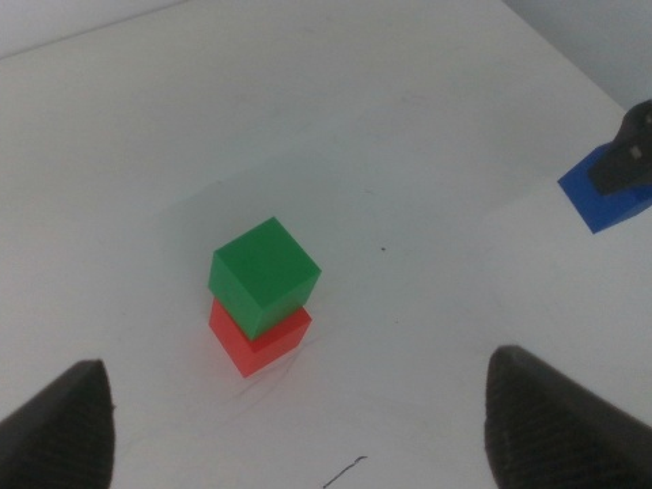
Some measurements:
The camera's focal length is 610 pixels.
gripper to the green cube at (x=264, y=269): go left or go right?
=> It's left for the green cube at (x=264, y=269).
Is the green cube at (x=264, y=269) still farther away than 33 cm along the line the tool tip is pointing?
=> no
